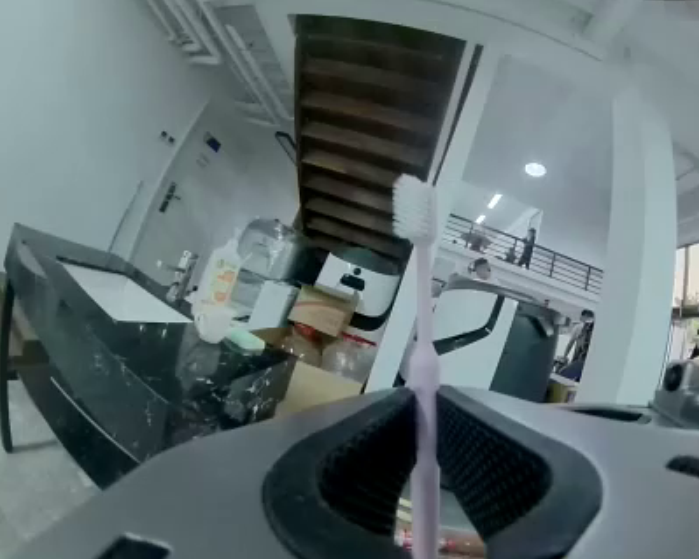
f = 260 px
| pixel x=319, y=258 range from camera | 248.2 centimeters |
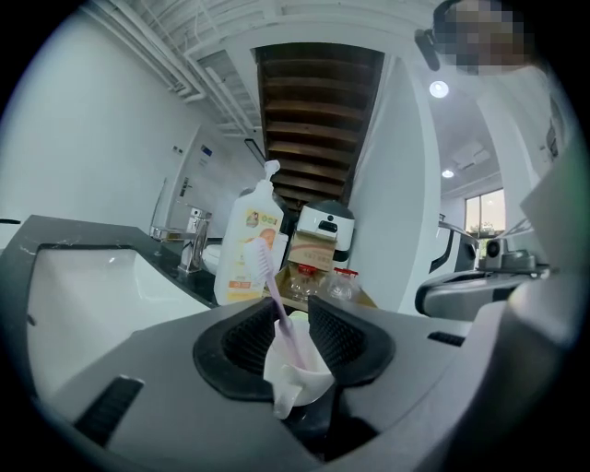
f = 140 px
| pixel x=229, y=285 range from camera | 24.0 centimeters |
